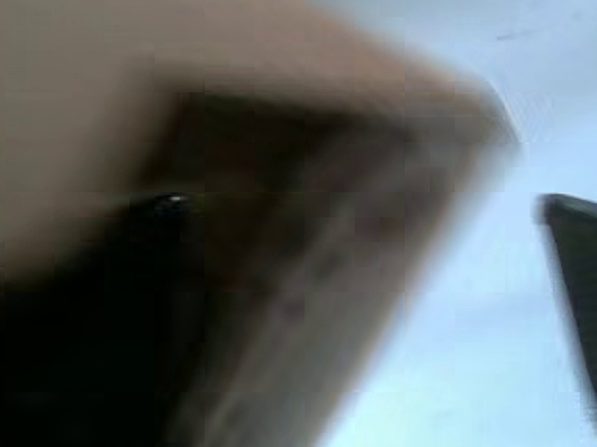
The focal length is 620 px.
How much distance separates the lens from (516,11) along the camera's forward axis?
0.13 meters

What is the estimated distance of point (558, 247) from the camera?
0.10 meters

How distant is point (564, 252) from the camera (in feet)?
0.31

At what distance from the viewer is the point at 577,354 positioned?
92 mm

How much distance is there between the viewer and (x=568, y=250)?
93mm
